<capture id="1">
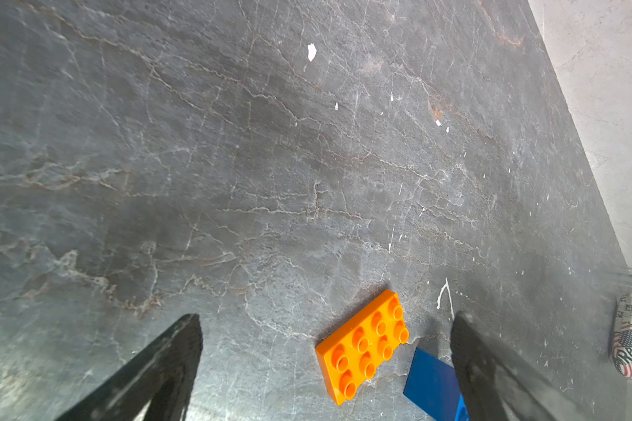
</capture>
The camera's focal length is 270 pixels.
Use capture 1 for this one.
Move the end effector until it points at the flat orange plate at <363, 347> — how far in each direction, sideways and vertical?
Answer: Right 2.3 cm, down 6.8 cm
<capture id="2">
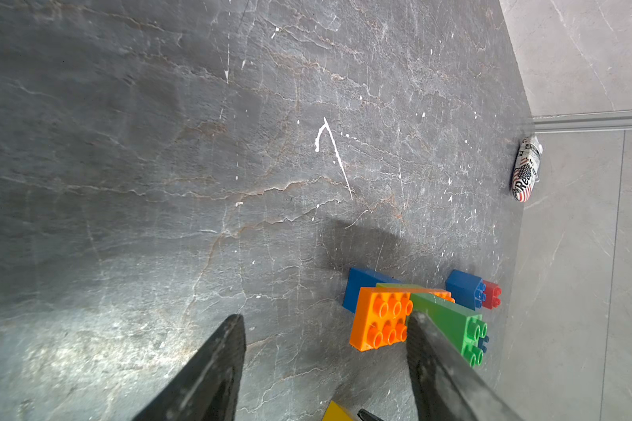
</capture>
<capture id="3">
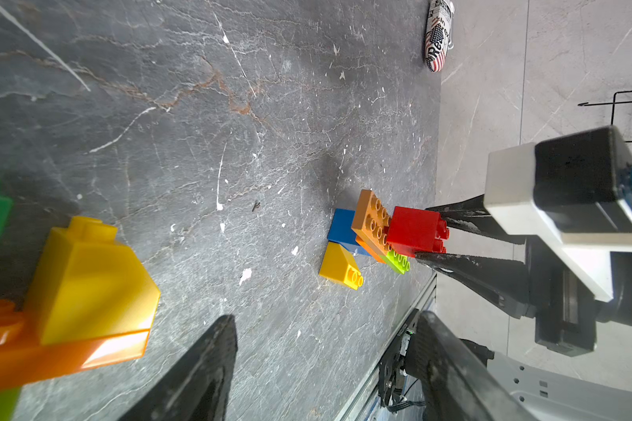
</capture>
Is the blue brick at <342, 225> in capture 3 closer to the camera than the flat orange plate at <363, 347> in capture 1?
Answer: No
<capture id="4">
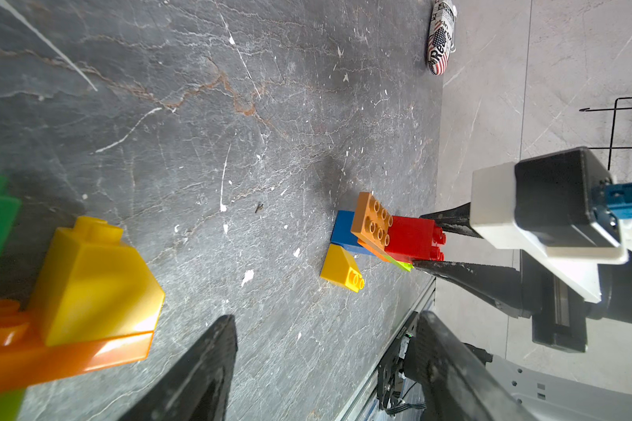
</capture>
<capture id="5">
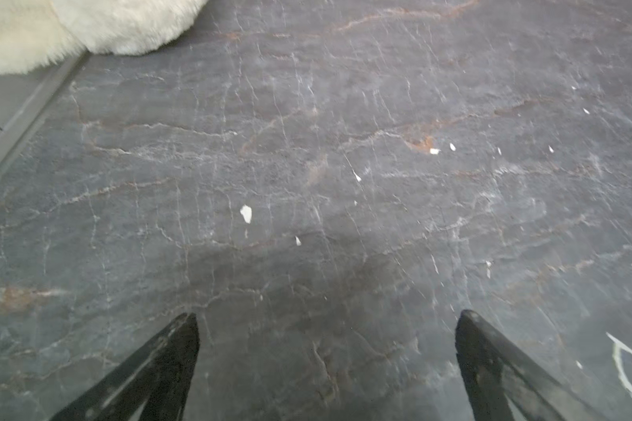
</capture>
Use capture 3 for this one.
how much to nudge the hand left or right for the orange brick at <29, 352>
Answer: Left 8.4 cm
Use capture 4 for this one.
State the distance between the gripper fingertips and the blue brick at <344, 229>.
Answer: 16.8 cm
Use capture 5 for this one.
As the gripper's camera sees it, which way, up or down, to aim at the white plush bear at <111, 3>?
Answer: Up
